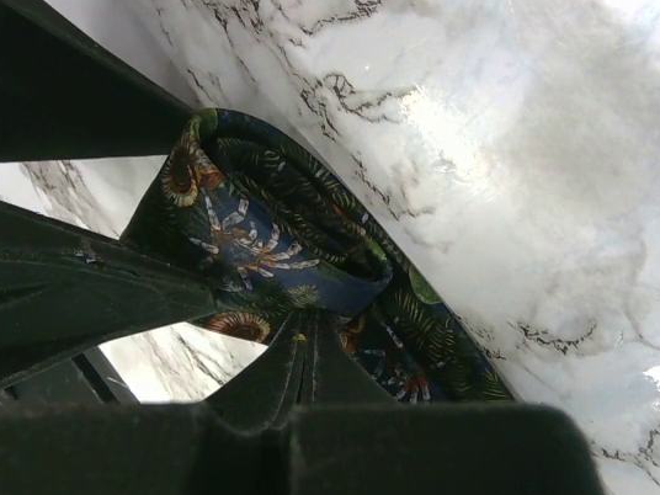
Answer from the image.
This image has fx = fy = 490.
Say which is nearer to the lens: the point at (344, 47) or the point at (168, 129).
the point at (344, 47)

Say which is nearer to the lens: the point at (297, 208) or the point at (176, 420).
the point at (176, 420)

Say which is nearer to the lens: the point at (299, 42) or the point at (104, 330).
the point at (104, 330)

Report the depth value at the point at (564, 409). I need it in cm.
13.4 centimetres

For the log: distance between the point at (104, 330) and the point at (344, 47) in cm?
9.7 centimetres

Quick check: how far is the point at (168, 129) from the point at (299, 42) in cm?
5.1 centimetres

I'm wondering how far the point at (564, 409) is from the point at (176, 420). I need it in cm.
13.1 centimetres

